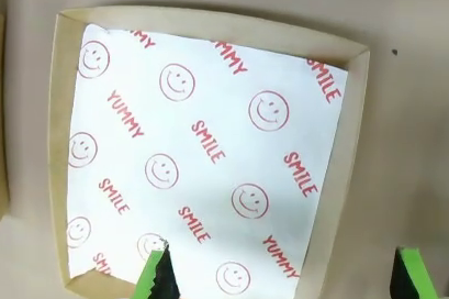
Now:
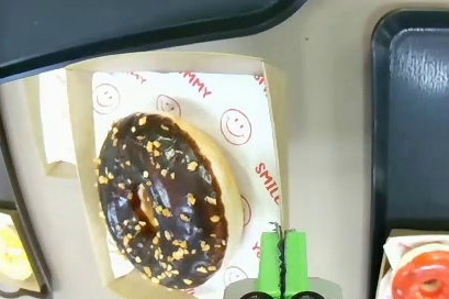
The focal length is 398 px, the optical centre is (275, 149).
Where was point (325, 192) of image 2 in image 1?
out of view
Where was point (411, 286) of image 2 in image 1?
out of view
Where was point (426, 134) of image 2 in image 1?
out of view
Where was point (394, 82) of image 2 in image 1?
out of view
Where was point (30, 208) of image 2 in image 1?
out of view
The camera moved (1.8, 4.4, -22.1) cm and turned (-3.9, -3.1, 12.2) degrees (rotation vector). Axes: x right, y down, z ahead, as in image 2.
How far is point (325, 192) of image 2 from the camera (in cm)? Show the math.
Match in image 1: out of view, so can't triangulate
Depth by eye ≈ 42.5 cm
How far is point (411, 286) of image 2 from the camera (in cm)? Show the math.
Match in image 1: out of view, so can't triangulate
Depth by eye ≈ 40.2 cm
